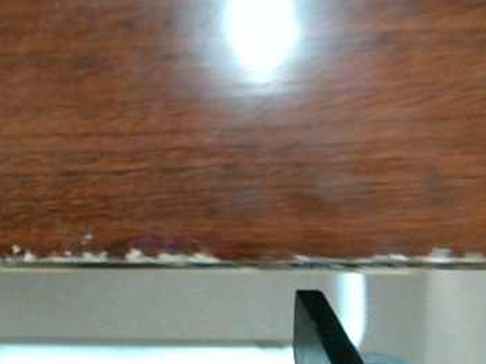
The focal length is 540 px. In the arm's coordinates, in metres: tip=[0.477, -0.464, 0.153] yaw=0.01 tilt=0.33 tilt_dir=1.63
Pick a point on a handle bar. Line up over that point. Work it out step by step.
Handle bar: pixel (137, 356)
Where the gripper would land: (159, 283)
Gap right in the picture ≈ 0.000 m
Gap up in the picture ≈ -0.013 m
Picture right, in the arm's axes = (cos(yaw), sin(yaw)) = (cos(0.01), sin(0.01)) = (1.000, 0.010)
Picture up, in the arm's axes = (-sin(yaw), cos(yaw)) = (-0.010, 1.000)
Move = gap right · picture right + gap up · picture up = 0.000 · (1.000, 0.010) + (-0.013) · (-0.010, 1.000) = (0.000, -0.013) m
Target = tip + move = (0.477, -0.464) + (0.000, -0.013) = (0.477, -0.477) m
Distance to move = √(0.000² + (-0.013)²) = 0.013 m
Lined up before the move (within 0.02 m)? 0.013 < 0.02, so yes
